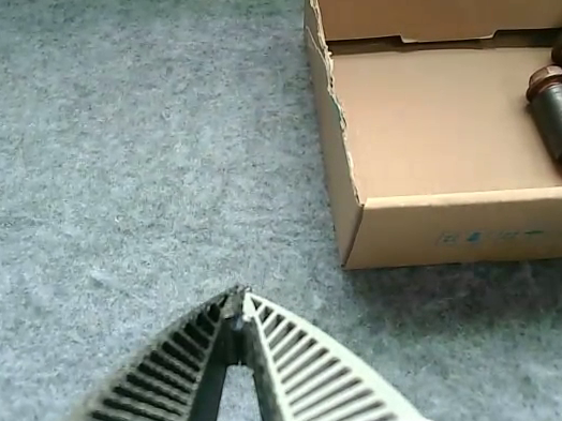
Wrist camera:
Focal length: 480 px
### i need the depth for the point at (112, 331)
A: 0.130 metres
B: 0.188 metres
B

### What distance separates the brown cardboard box at pixel (461, 224) from the camera?
A: 0.171 metres
B: 0.077 metres
C: 0.255 metres
D: 0.115 metres
A

### Tell me the distance from the viewpoint to the point at (459, 400).
A: 0.094 metres
B: 0.050 metres
C: 0.176 metres
C

### How far from the brown cardboard box at pixel (461, 224) is the point at (112, 331)?
A: 0.193 metres
B: 0.098 metres
C: 0.138 metres
C

### Estimate the camera's range to the point at (121, 209).
A: 0.451 metres
B: 0.218 metres
C: 0.313 metres
B

### Which of the point at (65, 168) or the point at (144, 360) is the shorter distance from the camera?
A: the point at (65, 168)
B: the point at (144, 360)
B

